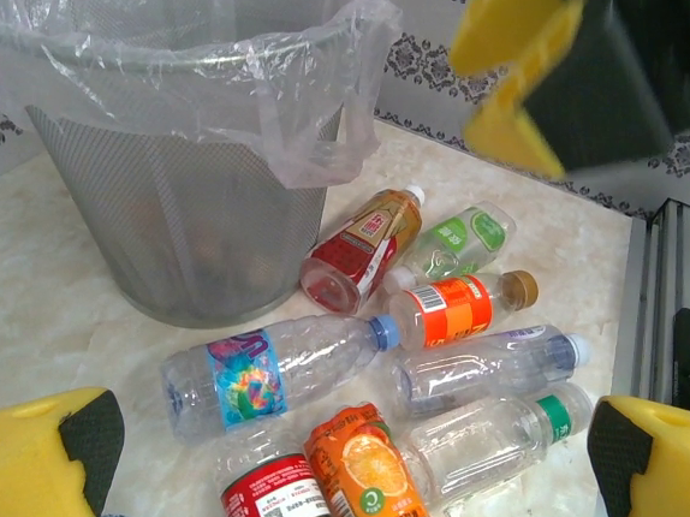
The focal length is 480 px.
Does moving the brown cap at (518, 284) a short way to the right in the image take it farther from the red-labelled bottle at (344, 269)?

yes

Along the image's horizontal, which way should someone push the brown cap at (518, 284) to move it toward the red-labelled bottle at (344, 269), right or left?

left

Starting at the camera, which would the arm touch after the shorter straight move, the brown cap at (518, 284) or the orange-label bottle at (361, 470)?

the orange-label bottle

